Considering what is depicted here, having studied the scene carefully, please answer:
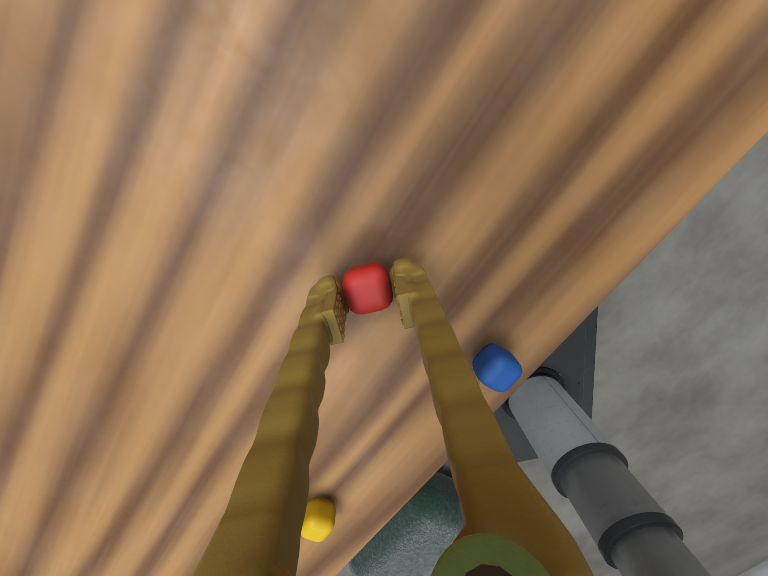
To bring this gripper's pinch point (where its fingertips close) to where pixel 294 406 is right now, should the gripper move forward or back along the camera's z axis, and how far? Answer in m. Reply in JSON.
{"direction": "back", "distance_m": 0.087}

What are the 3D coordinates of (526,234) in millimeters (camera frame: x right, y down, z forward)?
(88, -33, 189)

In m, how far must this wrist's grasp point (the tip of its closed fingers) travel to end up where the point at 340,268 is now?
0.03

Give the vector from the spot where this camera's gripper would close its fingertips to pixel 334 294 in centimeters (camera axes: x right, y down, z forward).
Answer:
(-1.6, 0.2, -2.0)

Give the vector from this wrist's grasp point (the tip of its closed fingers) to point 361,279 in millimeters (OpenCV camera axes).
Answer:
(-3, -5, -16)

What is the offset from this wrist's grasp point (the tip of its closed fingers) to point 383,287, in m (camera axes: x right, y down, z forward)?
(0.008, -0.001, -0.014)

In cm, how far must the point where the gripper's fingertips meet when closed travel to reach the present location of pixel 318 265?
3.9

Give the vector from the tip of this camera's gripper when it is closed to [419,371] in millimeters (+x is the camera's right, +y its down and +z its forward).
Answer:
(34, 60, 52)

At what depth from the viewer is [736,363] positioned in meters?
1.24

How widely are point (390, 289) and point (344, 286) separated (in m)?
0.02

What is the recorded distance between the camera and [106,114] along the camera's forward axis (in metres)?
0.15

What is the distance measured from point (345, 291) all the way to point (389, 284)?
2.4cm

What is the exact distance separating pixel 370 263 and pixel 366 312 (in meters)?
0.03

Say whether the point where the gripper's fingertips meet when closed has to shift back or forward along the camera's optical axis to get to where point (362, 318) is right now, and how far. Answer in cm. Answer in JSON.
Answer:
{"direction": "forward", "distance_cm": 3.2}

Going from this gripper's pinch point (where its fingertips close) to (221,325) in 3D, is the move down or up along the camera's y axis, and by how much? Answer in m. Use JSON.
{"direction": "down", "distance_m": 0.024}

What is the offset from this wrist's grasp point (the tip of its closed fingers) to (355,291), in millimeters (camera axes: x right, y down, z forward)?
(-6, 1, -15)

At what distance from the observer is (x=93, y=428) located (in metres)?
0.23

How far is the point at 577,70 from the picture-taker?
0.517 ft

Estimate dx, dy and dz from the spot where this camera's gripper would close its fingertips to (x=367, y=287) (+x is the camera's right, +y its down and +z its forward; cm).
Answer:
(0.0, -0.1, -1.5)

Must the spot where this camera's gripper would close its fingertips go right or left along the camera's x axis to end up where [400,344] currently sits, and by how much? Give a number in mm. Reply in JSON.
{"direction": "right", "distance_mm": 20}
